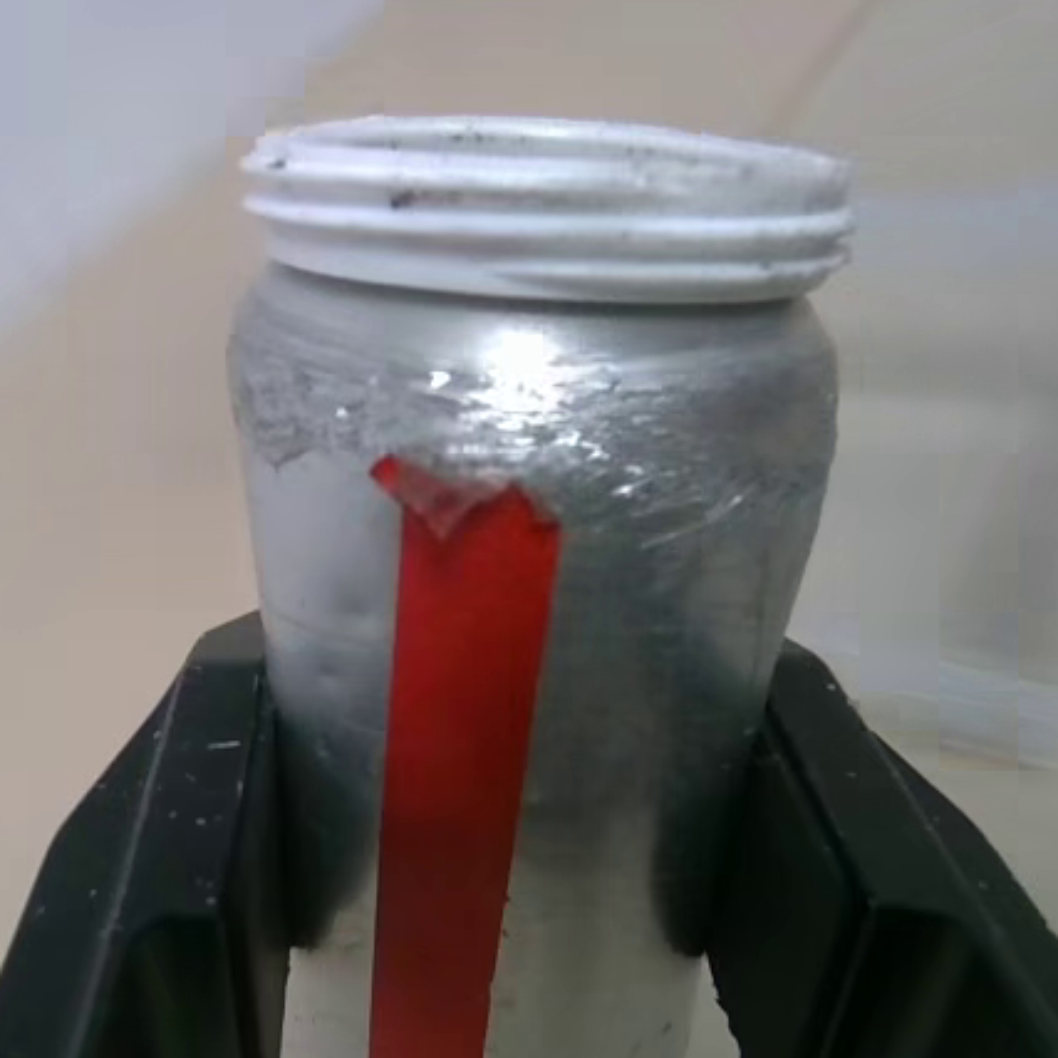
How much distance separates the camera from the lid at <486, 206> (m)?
0.057 metres.
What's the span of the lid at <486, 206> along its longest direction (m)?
0.039 metres.
